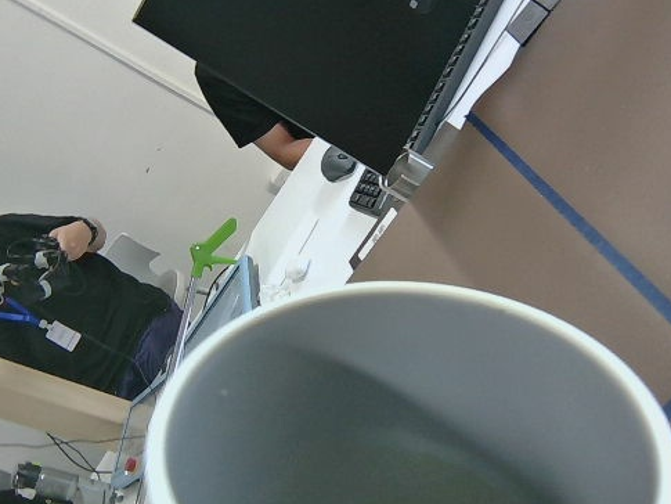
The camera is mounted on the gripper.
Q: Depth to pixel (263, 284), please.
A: 51.5 inches
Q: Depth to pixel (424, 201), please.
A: 28.0 inches
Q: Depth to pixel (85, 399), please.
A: 64.2 inches
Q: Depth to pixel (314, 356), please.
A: 6.0 inches
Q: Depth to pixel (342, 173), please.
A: 46.7 inches
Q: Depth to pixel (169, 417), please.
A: 4.7 inches
